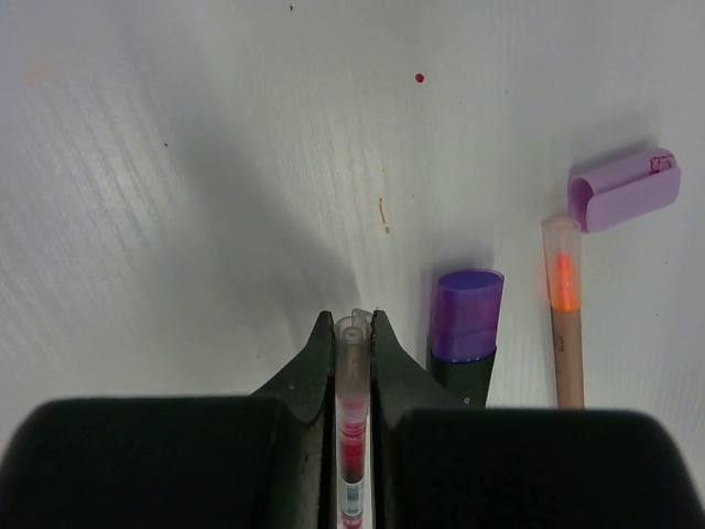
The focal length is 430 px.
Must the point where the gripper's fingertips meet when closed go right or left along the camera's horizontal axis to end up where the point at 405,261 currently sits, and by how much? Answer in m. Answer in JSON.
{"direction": "right", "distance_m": 0.019}

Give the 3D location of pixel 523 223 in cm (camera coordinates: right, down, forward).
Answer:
(6.4, -1.7, 16.7)

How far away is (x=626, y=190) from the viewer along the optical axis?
0.155 metres

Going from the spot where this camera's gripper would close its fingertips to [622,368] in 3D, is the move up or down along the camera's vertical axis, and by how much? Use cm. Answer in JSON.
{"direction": "down", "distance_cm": 3.5}

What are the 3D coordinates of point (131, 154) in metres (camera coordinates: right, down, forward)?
(-0.063, -0.031, 0.118)

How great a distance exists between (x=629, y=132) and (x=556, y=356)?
3.95 inches

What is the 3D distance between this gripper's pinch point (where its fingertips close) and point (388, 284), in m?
0.020

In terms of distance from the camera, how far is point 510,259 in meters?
0.172

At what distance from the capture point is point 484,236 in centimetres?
16.4

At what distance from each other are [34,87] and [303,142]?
0.069 m

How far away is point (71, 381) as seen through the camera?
13.9 cm

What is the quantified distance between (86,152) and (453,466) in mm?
124

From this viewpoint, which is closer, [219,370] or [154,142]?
[154,142]

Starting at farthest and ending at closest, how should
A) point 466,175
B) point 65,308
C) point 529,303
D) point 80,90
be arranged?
point 529,303 → point 466,175 → point 65,308 → point 80,90

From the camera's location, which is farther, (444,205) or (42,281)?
(444,205)

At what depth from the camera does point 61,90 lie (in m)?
0.108

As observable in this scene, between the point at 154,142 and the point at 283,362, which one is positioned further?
the point at 283,362

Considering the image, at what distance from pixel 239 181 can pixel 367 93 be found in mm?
47

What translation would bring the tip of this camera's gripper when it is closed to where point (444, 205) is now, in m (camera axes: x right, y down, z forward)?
(0.032, -0.040, 0.004)

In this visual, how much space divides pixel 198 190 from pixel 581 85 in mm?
134

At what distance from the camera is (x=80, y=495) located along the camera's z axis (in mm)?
31

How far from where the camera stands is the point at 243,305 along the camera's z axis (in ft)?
0.480

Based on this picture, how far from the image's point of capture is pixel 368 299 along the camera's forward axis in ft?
0.524

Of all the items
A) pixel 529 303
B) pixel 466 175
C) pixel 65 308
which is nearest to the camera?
pixel 65 308

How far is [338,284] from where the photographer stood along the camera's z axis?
0.505 ft

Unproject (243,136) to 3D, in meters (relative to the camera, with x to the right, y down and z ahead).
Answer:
(-0.033, -0.038, 0.125)

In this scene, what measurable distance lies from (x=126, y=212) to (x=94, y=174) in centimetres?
1.3
